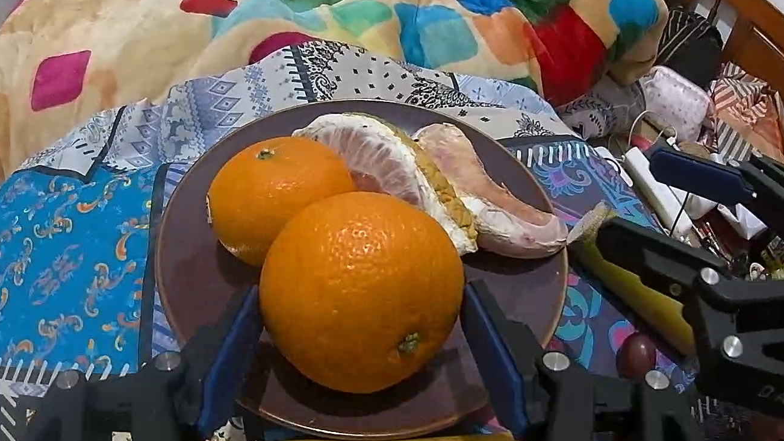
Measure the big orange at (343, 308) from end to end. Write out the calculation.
Actual size ≈ 5.9 cm
Edge pixels: (295, 367), (424, 212)
Size in pixels = √((424 - 295)² + (367 - 212)²) = 202 px
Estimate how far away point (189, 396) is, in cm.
6.4
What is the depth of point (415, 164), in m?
0.159
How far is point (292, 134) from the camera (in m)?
0.206
